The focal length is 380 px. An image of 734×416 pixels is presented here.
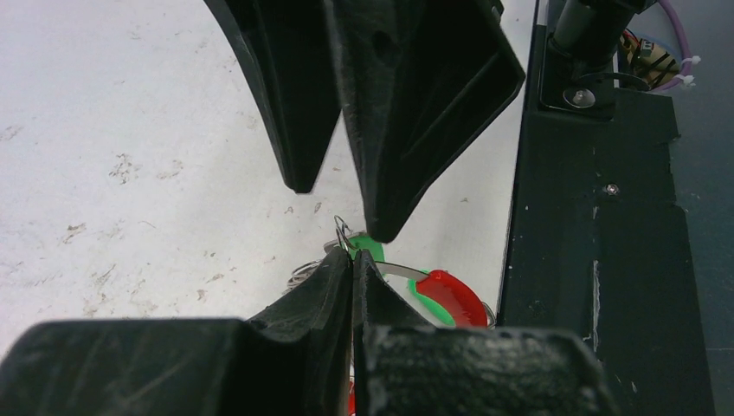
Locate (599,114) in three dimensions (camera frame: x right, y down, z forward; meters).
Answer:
(0.227, -0.095, 0.359)

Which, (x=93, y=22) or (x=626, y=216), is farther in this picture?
(x=93, y=22)

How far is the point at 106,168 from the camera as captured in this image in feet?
1.15

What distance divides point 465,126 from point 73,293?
317 mm

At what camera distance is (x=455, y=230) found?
30.5 cm

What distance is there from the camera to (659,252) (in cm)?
28.8

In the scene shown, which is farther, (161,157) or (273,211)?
(161,157)

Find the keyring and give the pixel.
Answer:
[445, 295]

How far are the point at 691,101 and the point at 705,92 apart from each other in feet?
0.08

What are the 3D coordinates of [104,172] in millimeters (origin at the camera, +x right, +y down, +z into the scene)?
(-244, -38, 347)

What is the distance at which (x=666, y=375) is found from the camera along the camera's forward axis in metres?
0.24

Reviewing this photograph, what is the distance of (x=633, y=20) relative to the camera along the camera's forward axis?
1.449ft

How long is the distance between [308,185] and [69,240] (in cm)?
26.0

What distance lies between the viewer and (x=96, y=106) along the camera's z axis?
1.286 ft

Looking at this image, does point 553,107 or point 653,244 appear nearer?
point 653,244

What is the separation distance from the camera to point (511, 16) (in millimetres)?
450

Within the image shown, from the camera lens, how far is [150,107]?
1.275 feet

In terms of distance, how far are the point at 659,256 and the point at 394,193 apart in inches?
10.74
